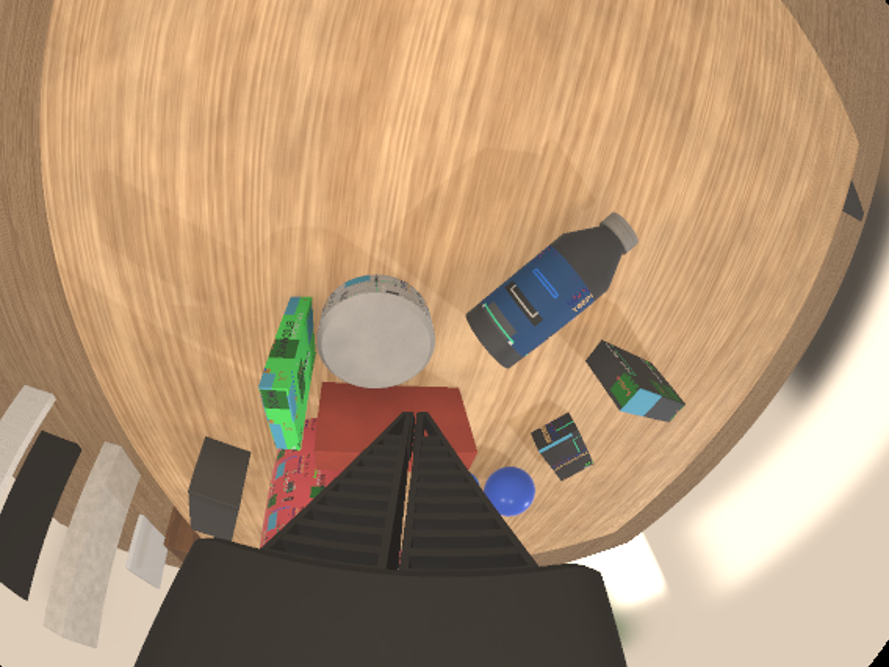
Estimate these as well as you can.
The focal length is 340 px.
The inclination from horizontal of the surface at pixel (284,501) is 88 deg.
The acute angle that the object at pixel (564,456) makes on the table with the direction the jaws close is 59 deg.
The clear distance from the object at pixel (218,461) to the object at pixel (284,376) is 16.7 centimeters.
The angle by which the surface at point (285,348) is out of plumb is 0 deg.
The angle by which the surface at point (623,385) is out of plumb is 0 deg.
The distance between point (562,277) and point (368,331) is 13.4 centimeters.
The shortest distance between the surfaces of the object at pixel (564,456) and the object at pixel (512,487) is 2.8 centimeters.
